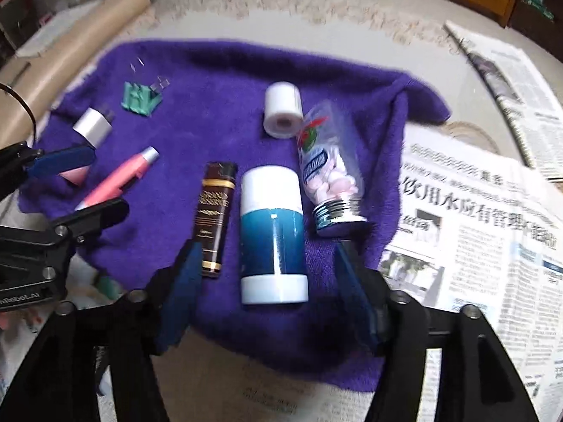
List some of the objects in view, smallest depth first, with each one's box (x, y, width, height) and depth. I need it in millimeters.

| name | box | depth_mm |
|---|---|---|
| clear candy bottle | [297, 100, 71, 137] | 144 |
| white tape roll | [264, 82, 39, 57] | 180 |
| white tape roll | [73, 108, 39, 40] | 207 |
| purple towel | [20, 40, 430, 351] | 224 |
| green binder clip | [121, 78, 48, 38] | 228 |

